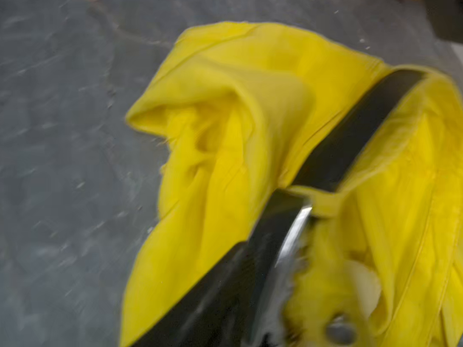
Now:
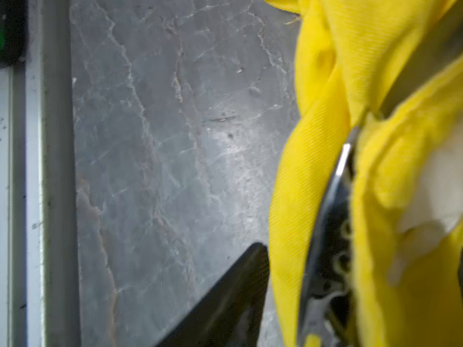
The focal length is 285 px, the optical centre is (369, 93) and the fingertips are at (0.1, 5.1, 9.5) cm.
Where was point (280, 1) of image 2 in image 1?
[147, 125]
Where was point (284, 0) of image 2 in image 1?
[151, 124]
